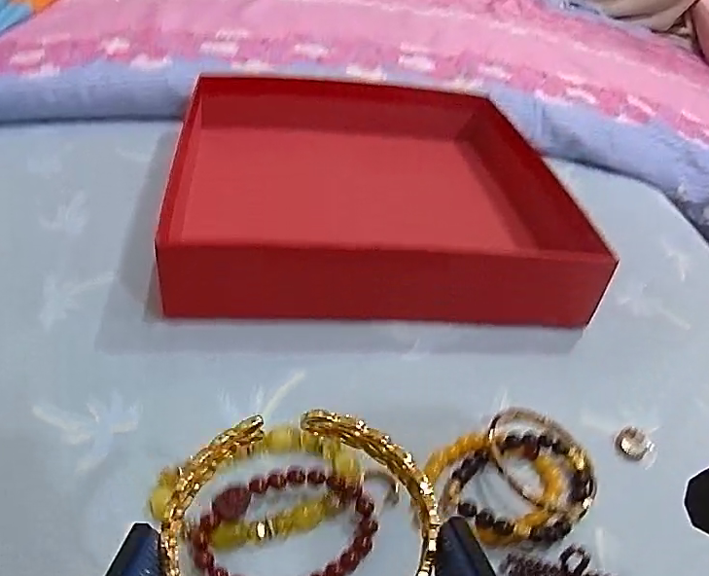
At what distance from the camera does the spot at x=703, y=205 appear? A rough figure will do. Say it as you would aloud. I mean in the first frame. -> Fifty-five centimetres.
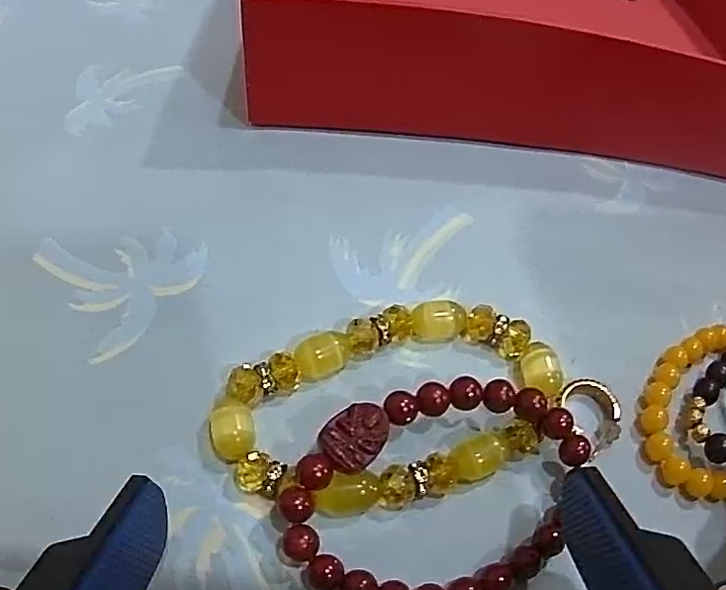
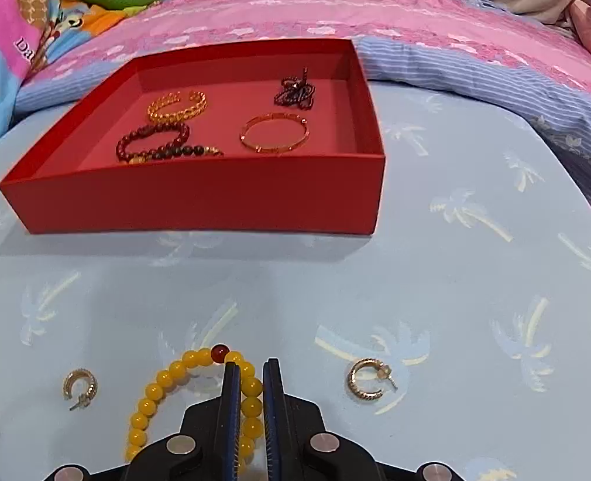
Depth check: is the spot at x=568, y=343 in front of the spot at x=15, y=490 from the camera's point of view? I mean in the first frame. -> No.
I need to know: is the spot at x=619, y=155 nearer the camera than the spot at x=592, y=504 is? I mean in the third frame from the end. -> No.
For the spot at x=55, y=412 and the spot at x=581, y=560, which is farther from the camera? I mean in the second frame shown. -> The spot at x=55, y=412.
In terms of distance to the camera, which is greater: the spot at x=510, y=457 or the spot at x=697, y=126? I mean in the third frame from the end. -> The spot at x=697, y=126.
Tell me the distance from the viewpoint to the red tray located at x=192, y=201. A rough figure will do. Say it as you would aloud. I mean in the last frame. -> Nineteen centimetres.
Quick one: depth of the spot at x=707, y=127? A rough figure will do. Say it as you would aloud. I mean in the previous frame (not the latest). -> Nineteen centimetres.
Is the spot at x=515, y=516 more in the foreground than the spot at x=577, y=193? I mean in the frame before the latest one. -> Yes.
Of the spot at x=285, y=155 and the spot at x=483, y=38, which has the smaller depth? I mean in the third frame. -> The spot at x=285, y=155.
